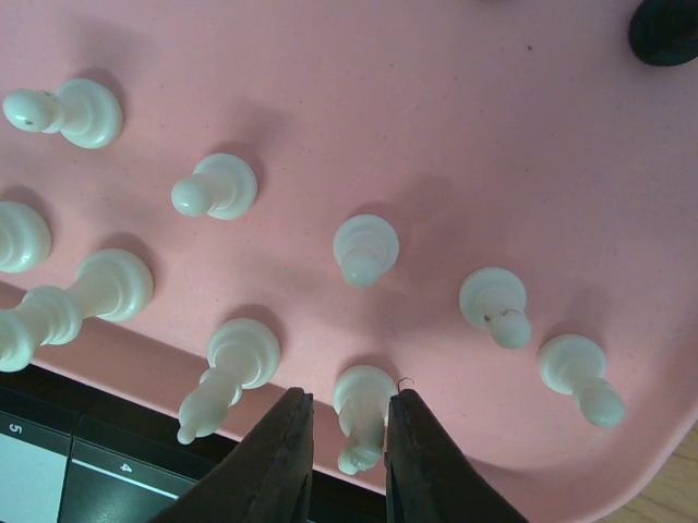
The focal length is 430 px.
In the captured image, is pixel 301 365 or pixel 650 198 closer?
pixel 650 198

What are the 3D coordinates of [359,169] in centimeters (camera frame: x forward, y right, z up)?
(10.2, 0.2, 2.2)

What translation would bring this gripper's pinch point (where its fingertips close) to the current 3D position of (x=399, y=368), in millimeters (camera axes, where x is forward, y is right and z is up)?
(20, 13, 5)

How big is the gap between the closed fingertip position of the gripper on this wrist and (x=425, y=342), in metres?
0.029

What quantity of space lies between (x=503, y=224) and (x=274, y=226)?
56mm

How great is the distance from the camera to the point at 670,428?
0.102 meters

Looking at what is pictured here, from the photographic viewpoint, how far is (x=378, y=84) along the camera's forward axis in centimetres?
9.6

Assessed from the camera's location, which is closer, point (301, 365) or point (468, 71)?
point (468, 71)

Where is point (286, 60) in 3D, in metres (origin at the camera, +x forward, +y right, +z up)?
(0.097, -0.014, 0.046)

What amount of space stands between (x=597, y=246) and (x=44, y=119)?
12.5 cm

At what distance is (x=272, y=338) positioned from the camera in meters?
0.114

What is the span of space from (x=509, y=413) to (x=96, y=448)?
11.5cm

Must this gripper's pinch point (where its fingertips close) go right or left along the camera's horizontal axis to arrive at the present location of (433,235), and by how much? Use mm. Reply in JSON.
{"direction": "right", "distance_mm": 19}

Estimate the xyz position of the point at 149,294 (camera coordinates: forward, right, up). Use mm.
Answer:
(114, -54, -9)

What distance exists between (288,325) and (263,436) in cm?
5.0

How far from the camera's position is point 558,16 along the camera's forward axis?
3.49 inches

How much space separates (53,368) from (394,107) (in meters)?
0.111

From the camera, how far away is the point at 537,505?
0.115m

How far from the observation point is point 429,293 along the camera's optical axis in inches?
4.28

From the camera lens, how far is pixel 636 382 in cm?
11.0

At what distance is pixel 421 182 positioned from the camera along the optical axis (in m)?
0.101

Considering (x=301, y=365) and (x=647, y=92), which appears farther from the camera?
(x=301, y=365)

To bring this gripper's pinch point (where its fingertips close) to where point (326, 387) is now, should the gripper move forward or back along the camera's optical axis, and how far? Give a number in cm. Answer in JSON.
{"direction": "forward", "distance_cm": 2.4}

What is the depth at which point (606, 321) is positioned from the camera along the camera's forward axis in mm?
106

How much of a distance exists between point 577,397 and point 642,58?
0.073m
